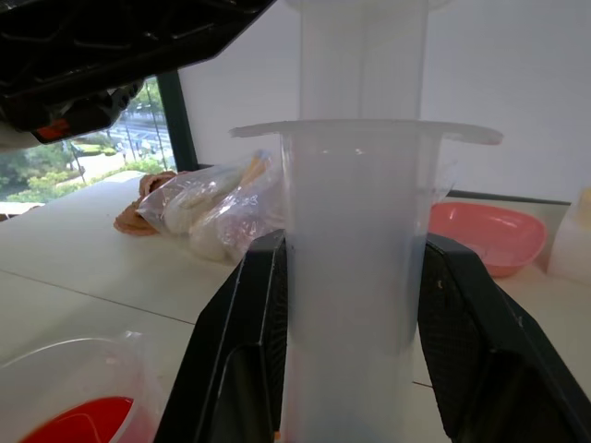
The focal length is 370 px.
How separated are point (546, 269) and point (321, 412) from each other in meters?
0.385

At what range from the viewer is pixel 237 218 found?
17.55 inches

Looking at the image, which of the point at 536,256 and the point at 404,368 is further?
the point at 536,256

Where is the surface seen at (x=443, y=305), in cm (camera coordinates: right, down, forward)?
(3.0, 1.6, 7.1)

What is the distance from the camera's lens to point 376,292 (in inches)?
3.27

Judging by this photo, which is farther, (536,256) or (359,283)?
(536,256)

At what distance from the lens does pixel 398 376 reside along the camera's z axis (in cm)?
9.2

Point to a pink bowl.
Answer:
(486, 235)

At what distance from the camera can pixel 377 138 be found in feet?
0.248

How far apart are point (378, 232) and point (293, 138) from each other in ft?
0.092

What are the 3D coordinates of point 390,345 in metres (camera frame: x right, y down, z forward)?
(0.024, 0.030, 0.087)

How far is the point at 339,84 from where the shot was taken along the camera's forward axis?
8.6 centimetres

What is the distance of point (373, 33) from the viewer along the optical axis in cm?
7.9

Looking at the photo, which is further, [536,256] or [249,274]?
[536,256]

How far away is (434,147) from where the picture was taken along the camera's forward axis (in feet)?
0.261

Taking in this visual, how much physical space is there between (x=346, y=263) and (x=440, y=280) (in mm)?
20

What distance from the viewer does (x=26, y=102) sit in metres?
0.092

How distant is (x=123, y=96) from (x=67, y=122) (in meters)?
0.021

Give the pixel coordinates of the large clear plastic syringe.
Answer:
(355, 276)
